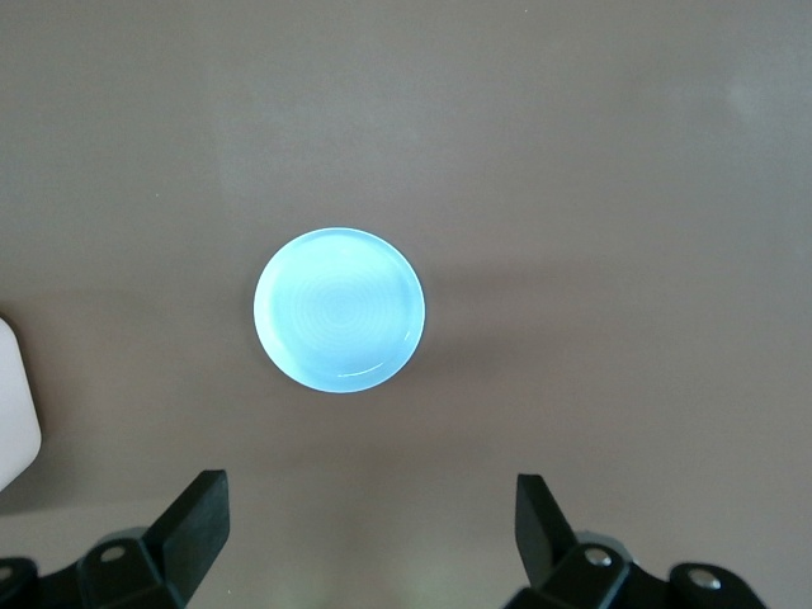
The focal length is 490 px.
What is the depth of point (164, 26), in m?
0.481
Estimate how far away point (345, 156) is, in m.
0.519
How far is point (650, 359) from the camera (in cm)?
59.2
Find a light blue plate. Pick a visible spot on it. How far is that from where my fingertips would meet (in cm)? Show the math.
Where the fingertips would meet: pixel (376, 485), depth ≈ 16.4 cm
Light blue plate: pixel (339, 305), depth ≈ 55.0 cm
Ahead = object depth - fingertip depth = 55.0 - 16.4 = 38.6 cm
Right of the fingertips ≈ -6.7 cm
Down from the fingertips ≈ -6.1 cm
Total distance = √(ahead² + right² + down²) = √(38.6² + (-6.7)² + (-6.1)²) = 39.6 cm
